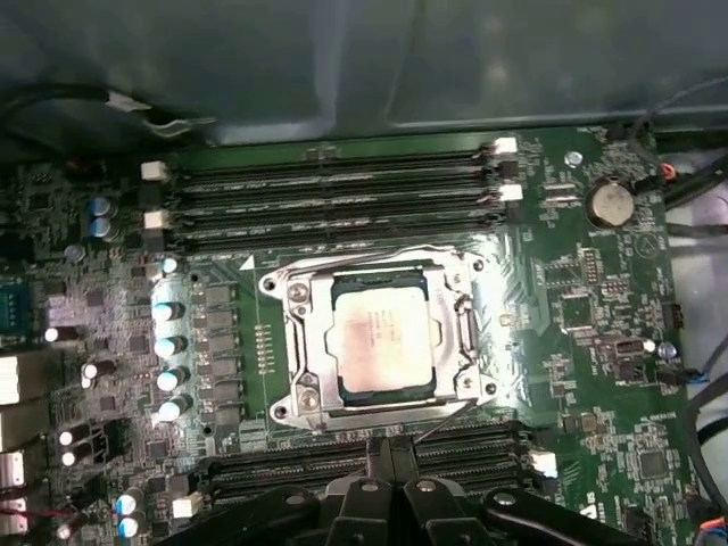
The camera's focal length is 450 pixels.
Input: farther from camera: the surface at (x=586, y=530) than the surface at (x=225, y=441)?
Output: nope
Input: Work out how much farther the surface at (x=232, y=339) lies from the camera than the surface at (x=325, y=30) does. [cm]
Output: approx. 6.5cm
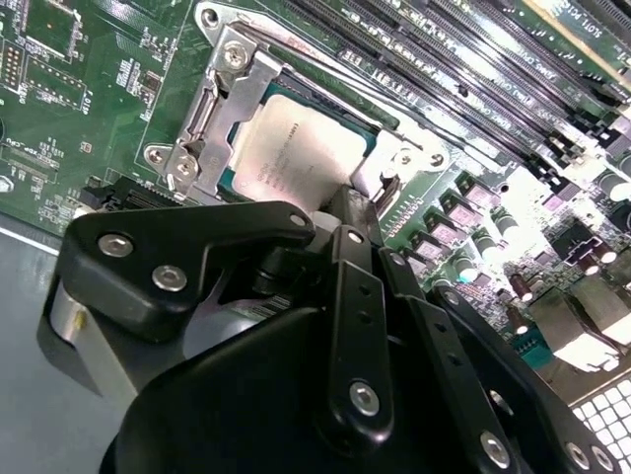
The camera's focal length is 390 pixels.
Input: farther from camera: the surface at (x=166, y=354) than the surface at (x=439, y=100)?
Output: nope
